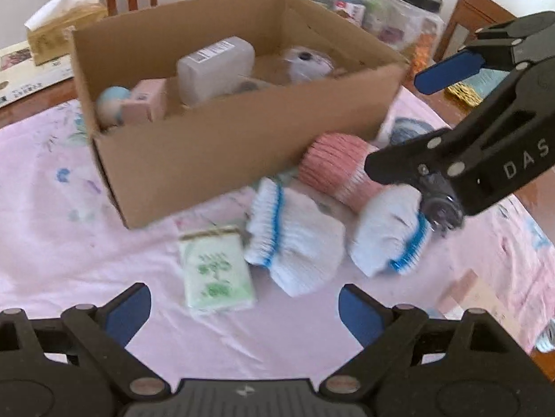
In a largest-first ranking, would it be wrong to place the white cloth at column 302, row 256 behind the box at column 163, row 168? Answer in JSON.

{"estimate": "no"}

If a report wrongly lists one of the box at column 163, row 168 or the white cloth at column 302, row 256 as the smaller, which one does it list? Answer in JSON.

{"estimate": "the box"}

